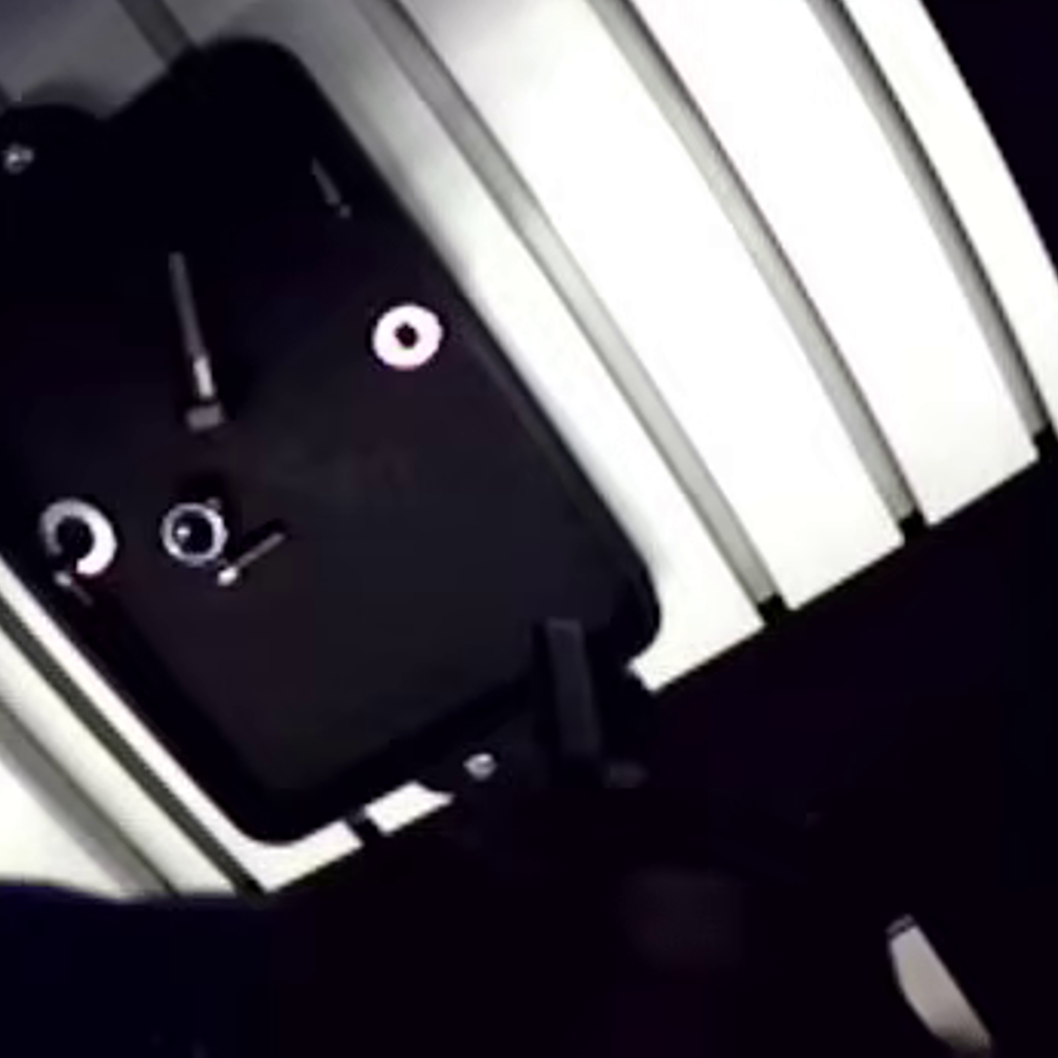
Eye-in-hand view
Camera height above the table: 31 centimetres
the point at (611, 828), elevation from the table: 21 centimetres
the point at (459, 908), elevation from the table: 23 centimetres
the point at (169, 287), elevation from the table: 0 centimetres
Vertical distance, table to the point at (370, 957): 24 centimetres
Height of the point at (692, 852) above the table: 22 centimetres
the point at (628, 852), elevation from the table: 22 centimetres
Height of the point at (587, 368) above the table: 0 centimetres
